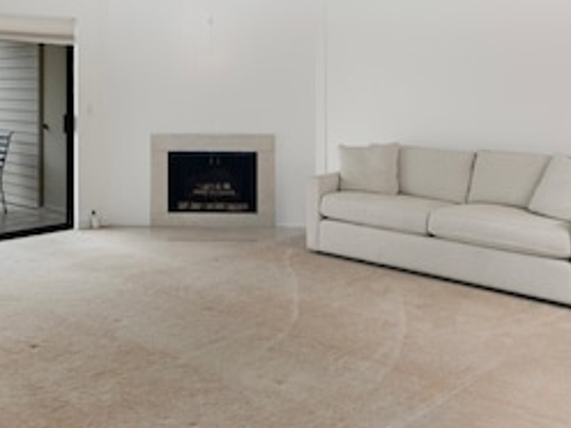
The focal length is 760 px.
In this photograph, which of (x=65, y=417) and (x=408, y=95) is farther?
(x=408, y=95)

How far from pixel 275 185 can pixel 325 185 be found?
44.6 inches

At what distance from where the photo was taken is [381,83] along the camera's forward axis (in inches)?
291

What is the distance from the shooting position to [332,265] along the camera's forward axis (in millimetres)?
6244

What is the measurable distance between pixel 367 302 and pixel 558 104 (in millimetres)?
2461

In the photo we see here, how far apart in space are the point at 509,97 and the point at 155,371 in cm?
419

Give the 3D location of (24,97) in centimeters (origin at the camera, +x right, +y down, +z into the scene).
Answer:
(-301, -134, 840)

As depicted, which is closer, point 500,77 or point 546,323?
point 546,323

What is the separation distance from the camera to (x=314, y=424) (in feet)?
10.6

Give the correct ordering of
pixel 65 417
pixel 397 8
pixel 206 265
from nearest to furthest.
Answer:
pixel 65 417 < pixel 206 265 < pixel 397 8

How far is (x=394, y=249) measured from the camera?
242 inches

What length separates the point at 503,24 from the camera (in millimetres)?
6582

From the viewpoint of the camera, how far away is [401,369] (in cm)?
396

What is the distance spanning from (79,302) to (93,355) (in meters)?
1.03

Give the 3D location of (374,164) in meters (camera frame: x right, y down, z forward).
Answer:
(0.74, -0.43, 6.73)

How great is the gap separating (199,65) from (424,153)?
246 cm

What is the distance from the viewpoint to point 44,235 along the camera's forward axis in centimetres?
707

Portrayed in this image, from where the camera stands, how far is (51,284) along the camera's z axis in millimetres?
5321

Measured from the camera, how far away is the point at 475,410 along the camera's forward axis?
3.49m

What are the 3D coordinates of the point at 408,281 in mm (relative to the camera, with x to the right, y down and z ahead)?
(882, 499, 5810)

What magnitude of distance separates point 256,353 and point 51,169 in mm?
5078

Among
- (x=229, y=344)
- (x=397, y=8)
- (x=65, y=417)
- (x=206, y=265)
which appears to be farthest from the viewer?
(x=397, y=8)
